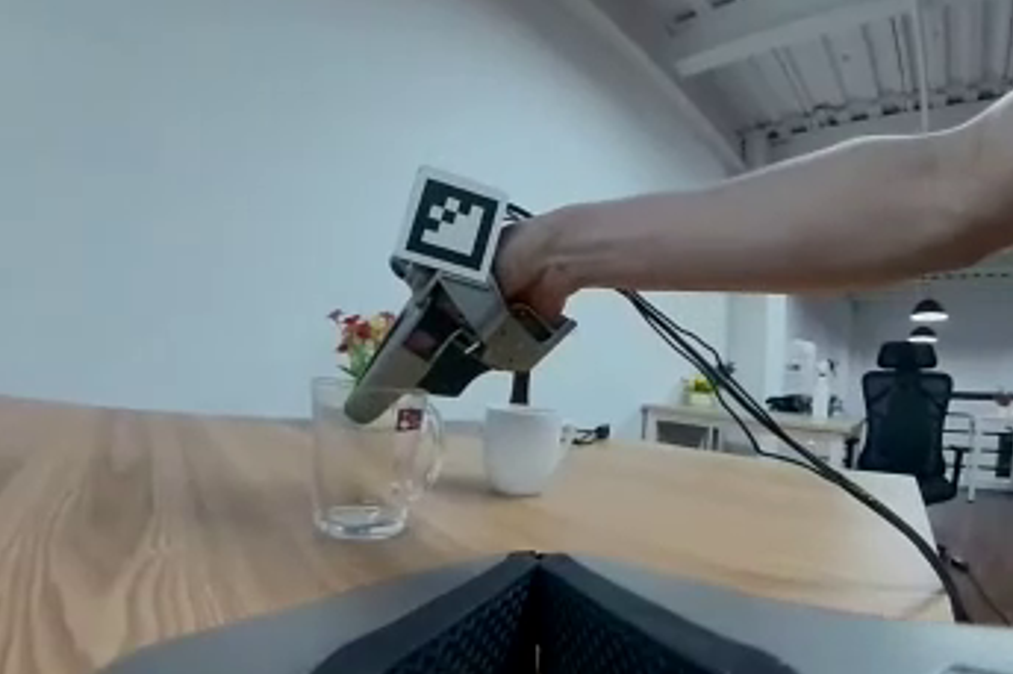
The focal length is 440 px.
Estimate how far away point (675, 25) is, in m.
2.318
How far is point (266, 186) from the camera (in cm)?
106.7
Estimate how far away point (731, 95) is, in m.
2.896
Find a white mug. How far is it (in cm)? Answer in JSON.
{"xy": [519, 448], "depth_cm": 39.7}
